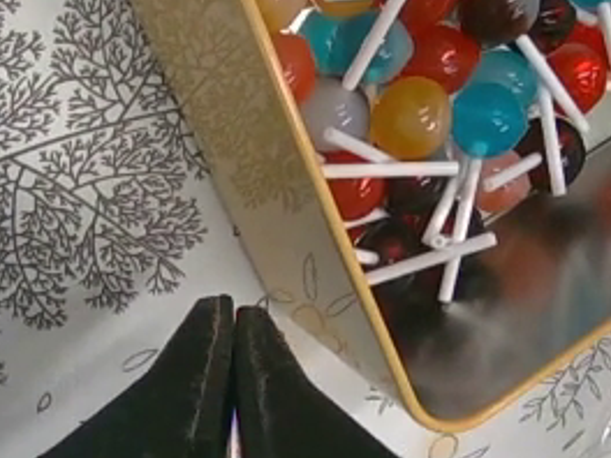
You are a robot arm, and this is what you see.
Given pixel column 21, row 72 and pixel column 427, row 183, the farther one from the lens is pixel column 427, row 183.
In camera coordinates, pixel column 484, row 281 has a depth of 0.179m.
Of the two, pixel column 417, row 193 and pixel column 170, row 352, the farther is pixel column 417, row 193.
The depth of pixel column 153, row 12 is 0.144m.
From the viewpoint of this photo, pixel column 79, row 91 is 0.154m away.
